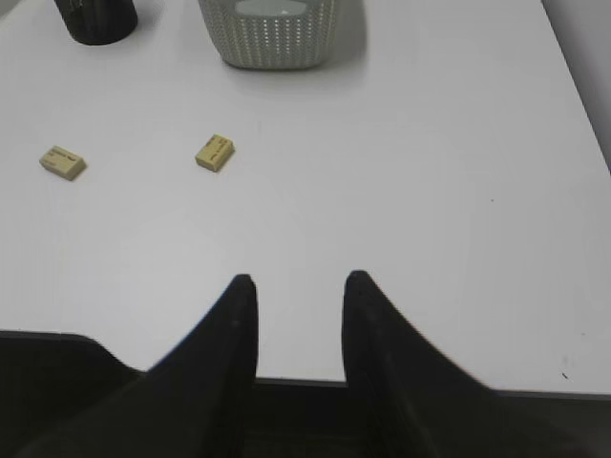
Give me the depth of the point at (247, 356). 10.1 cm
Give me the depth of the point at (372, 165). 42.3 cm
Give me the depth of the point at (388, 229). 38.6 cm
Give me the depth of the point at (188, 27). 53.3 cm
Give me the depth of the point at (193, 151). 43.1 cm
